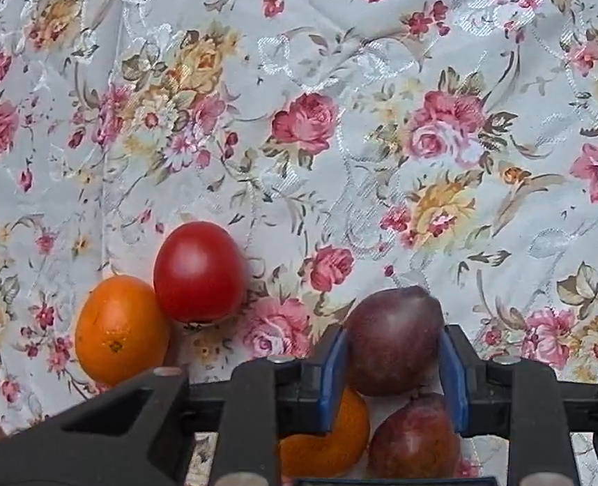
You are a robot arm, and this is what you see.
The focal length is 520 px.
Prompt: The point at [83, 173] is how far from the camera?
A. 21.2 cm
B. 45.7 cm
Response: A

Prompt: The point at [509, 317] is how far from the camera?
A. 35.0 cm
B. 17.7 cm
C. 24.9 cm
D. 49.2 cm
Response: B

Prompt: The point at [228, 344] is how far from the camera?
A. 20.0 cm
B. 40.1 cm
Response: A

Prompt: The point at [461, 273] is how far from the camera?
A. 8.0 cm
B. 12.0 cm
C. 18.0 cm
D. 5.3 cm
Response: C

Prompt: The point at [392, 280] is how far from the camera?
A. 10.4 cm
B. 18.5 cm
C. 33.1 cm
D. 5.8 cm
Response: B

